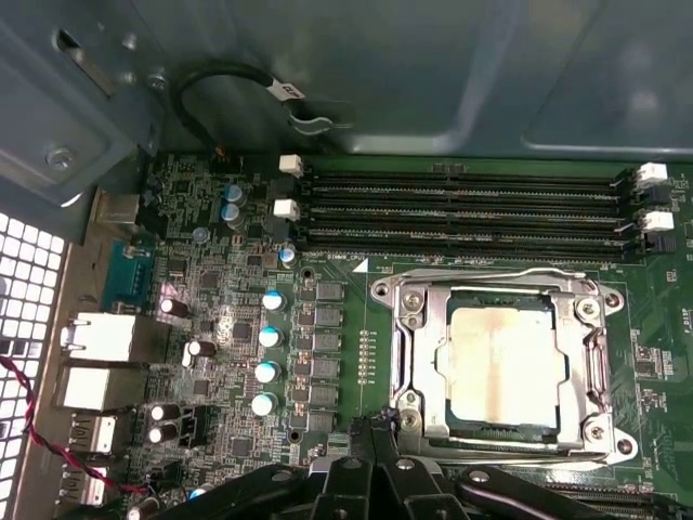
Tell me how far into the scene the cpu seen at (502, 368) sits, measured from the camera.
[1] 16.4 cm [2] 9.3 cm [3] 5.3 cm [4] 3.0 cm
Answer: 1
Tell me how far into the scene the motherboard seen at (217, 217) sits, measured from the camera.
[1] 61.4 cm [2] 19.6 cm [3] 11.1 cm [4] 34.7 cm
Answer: 2
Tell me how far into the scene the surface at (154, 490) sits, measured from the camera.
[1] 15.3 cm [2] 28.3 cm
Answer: 1
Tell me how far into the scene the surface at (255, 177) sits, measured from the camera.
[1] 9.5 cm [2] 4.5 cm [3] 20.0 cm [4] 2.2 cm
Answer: 3
